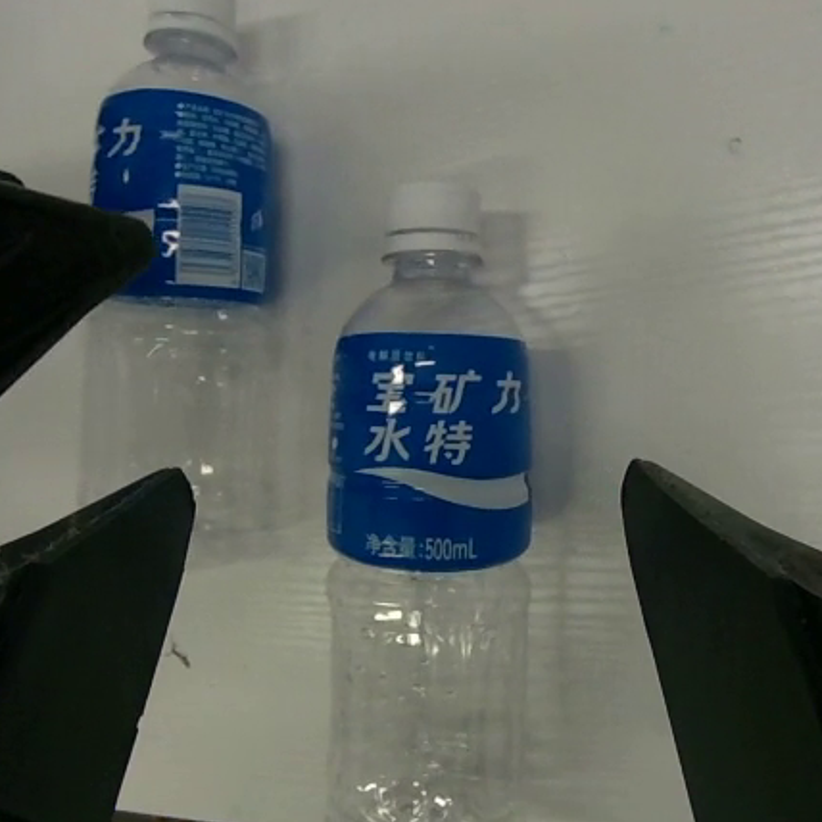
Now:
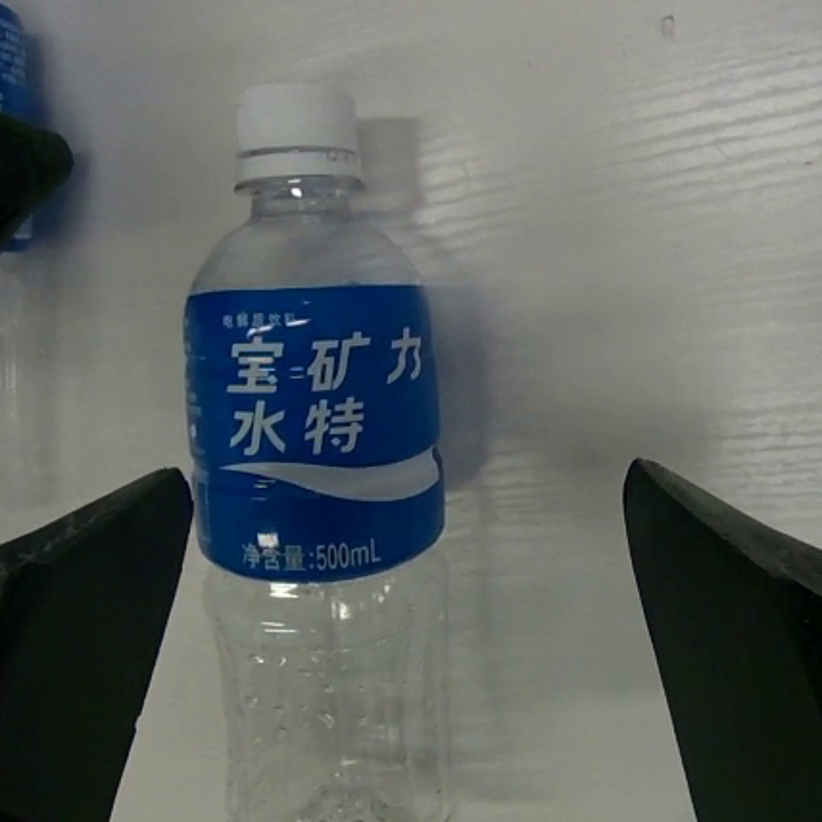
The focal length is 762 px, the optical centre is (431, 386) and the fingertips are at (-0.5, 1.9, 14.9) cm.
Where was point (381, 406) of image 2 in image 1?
[486, 430]
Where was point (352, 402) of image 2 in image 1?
[463, 424]
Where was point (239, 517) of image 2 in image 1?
[365, 512]
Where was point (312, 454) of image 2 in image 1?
[429, 463]
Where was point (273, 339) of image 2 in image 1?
[406, 370]
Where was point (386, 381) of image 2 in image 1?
[491, 411]
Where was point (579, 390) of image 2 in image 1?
[652, 443]
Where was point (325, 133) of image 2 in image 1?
[455, 219]
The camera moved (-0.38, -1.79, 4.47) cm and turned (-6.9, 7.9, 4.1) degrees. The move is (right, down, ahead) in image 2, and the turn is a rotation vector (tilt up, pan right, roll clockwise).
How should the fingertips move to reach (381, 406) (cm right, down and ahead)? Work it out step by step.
Match in image 1: (486, 430)
Lens distortion: small
Corrected for the turn = (486, 430) rotated by (6.9, -7.9, -4.1) degrees = (380, 338)
Disparity in y = 338 − 406 = -68 px
Pixels from centre = 338 − 386 = -48 px
Depth = (focal length × move down − pixels from centre × move ahead) ÷ disparity = (762 × (-1.79) − (-48) × 4.47) ÷ (-68) = (-1363.98 − (-214.56)) ÷ (-68) = -1149.42 ÷ (-68) = 16.9 cm
Right of the camera = (x − centre x) × depth ÷ focal length = (381 − 431) × 16.9 ÷ 762 = -1.1 cm
Down from the camera = (y − centre y) × depth ÷ focal length = (406 − 386) × 16.9 ÷ 762 = 0.4 cm
Offset = (right, down, depth) − fingertips = (-1.1, 0.4, 16.9) − (-0.5, 1.9, 14.9) = (-0.6, -1.5, 2.0) cm
Between the fingers? no
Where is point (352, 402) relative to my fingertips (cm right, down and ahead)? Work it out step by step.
Match in image 1: (463, 424)
Lens distortion: small
Corrected for the turn = (463, 424) rotated by (6.9, -7.9, -4.1) degrees = (357, 333)
Disparity in y = 333 − 402 = -69 px
Pixels from centre = 333 − 386 = -53 px
Depth = (focal length × move down − pixels from centre × move ahead) ÷ disparity = (762 × (-1.79) − (-53) × 4.47) ÷ (-69) = (-1363.98 − (-236.91)) ÷ (-69) = -1127.07 ÷ (-69) = 16.3 cm
Right of the camera = (x − centre x) × depth ÷ focal length = (352 − 431) × 16.3 ÷ 762 = -1.7 cm
Down from the camera = (y − centre y) × depth ÷ focal length = (402 − 386) × 16.3 ÷ 762 = 0.3 cm
Offset = (right, down, depth) − fingertips = (-1.7, 0.3, 16.3) − (-0.5, 1.9, 14.9) = (-1.2, -1.6, 1.4) cm
Between the fingers? no
